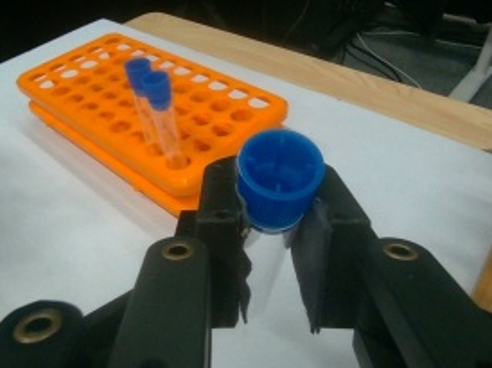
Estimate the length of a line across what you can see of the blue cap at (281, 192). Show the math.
Actual size: about 2.3 cm
Opposite edges: (281, 130), (281, 230)
Size in the image = 230 - 130 = 100 px
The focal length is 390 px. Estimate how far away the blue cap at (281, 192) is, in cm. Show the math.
Depth = focal length * actual size / size in the image = 390 * 2.3 / 100 = 9.0 cm
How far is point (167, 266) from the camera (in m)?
0.066
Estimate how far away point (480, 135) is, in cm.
36.8
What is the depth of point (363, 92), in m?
0.436
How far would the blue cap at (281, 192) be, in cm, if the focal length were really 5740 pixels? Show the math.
Depth = focal length * actual size / size in the image = 5740 * 2.3 / 100 = 132.0 cm
